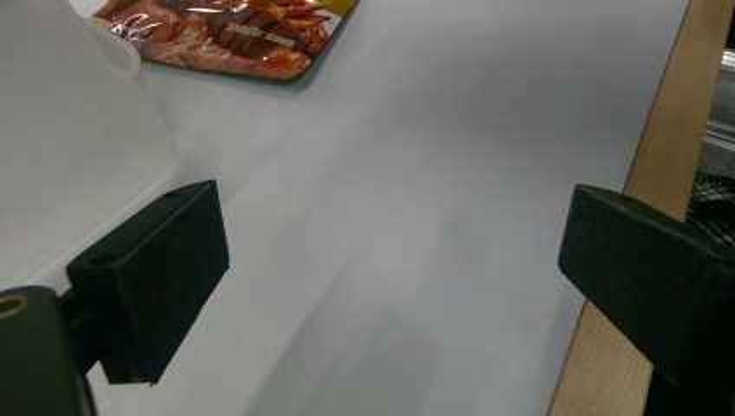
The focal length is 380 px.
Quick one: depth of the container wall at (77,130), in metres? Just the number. 0.129
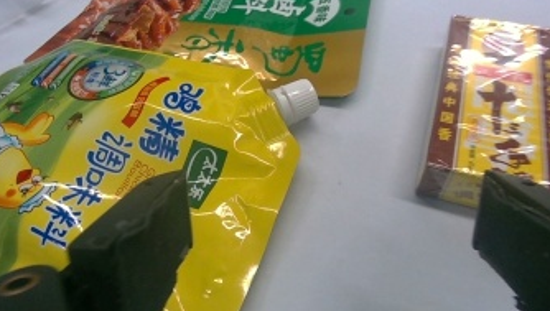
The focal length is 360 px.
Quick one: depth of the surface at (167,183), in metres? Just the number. 0.089
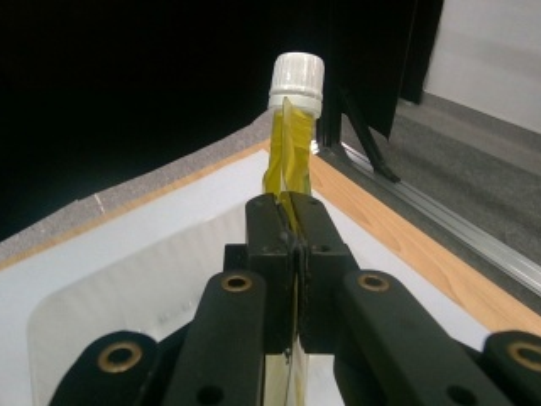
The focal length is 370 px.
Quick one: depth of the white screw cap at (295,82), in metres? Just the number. 0.139
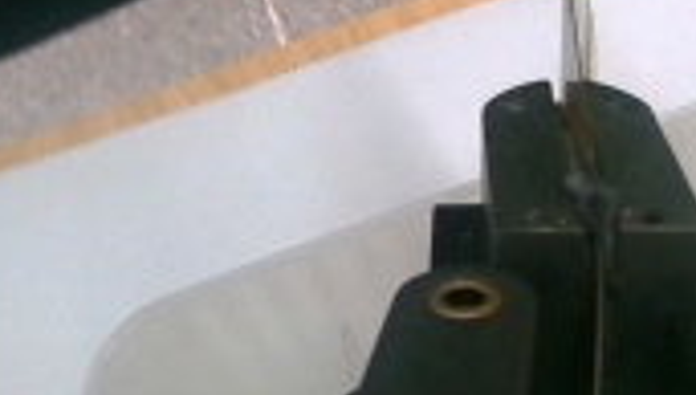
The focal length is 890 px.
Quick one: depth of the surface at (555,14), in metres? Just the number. 0.424
